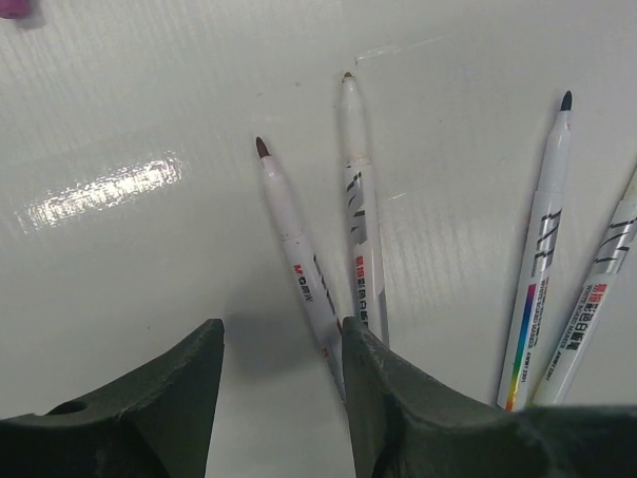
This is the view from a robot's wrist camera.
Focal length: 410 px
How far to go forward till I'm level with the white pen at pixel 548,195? 3.8 centimeters.
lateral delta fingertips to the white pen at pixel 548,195 10.0 centimeters right.
